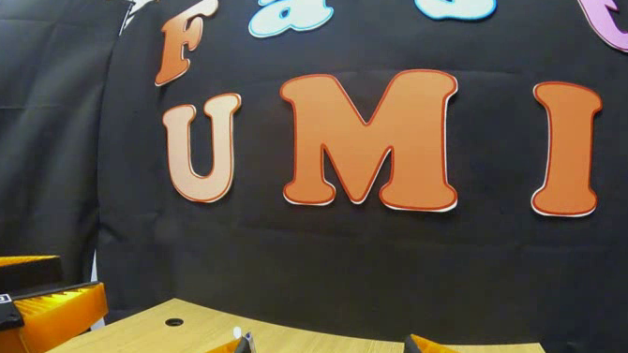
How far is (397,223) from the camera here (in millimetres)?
593

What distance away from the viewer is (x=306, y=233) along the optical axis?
667mm

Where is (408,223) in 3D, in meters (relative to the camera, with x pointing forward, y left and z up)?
(0.586, -0.187, -0.099)

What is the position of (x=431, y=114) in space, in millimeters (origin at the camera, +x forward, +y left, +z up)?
(570, -227, 146)

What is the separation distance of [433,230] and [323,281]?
0.272 metres

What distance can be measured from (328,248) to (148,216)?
1.950 feet

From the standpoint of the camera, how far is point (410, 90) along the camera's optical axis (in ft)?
1.924

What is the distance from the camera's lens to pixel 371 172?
2.011ft

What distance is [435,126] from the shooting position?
0.567m

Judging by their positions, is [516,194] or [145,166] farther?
[145,166]

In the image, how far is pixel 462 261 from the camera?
1.773 ft

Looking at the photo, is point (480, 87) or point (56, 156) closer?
point (480, 87)

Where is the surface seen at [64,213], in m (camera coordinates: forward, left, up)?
(0.803, 0.861, -0.085)

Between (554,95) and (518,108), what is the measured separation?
0.095 meters

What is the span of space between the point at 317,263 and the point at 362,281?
4.33 inches

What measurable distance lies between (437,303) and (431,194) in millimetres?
258

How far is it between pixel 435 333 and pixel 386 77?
24.67 inches

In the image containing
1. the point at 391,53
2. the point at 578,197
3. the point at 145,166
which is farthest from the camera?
the point at 145,166

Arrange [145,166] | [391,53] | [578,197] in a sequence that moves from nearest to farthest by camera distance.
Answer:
1. [578,197]
2. [391,53]
3. [145,166]

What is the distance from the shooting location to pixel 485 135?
0.532 meters

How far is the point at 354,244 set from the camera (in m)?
0.625

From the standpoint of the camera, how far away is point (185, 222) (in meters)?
0.808

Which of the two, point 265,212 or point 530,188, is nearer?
point 530,188
